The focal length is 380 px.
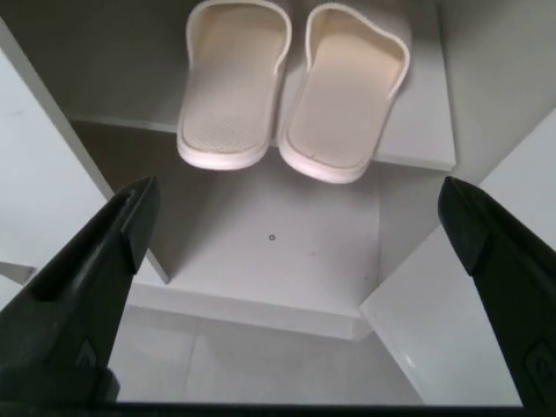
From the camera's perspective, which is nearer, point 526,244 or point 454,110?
point 526,244

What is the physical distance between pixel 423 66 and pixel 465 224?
0.903 ft

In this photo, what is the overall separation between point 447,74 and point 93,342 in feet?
1.16

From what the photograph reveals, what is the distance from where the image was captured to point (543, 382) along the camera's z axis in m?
0.08

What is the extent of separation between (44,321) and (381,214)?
0.49 m

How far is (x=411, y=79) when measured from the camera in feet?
1.08

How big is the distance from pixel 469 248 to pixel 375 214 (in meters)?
0.43

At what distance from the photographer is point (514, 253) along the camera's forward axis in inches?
3.51

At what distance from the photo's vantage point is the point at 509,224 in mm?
96

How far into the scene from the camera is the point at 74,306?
0.244 feet

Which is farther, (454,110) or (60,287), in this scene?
(454,110)

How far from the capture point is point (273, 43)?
32.7cm

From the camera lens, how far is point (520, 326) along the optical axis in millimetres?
87

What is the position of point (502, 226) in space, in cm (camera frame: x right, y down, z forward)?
(5.7, 0.5, 9.7)

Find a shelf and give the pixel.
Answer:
[430,138]

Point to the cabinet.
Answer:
(268, 261)

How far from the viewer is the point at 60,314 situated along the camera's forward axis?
0.07 metres

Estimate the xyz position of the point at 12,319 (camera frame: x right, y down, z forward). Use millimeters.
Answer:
(-50, 21, 70)

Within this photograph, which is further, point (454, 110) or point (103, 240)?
point (454, 110)
